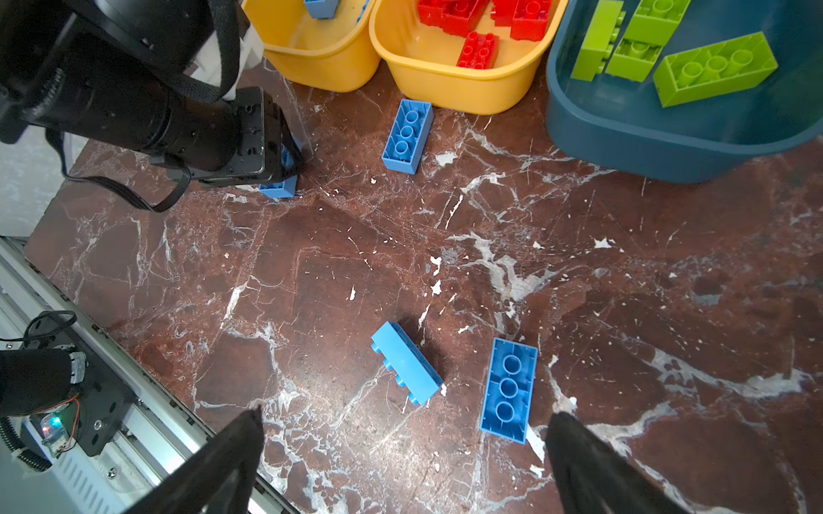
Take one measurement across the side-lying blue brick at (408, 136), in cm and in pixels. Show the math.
Real span ≈ 7.2 cm
Edges: (397, 171), (420, 101)
Apparent span = √((420 - 397)² + (171 - 101)²) = 74 px
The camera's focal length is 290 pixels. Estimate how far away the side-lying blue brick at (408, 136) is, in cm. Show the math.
Depth = focal length × real span / apparent span = 290 × 7.2 / 74 = 28.2 cm
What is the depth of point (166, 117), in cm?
18.4
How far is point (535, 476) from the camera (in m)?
0.218
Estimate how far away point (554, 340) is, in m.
0.235
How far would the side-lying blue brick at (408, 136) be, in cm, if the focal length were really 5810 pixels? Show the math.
Depth = focal length × real span / apparent span = 5810 × 7.2 / 74 = 565.3 cm
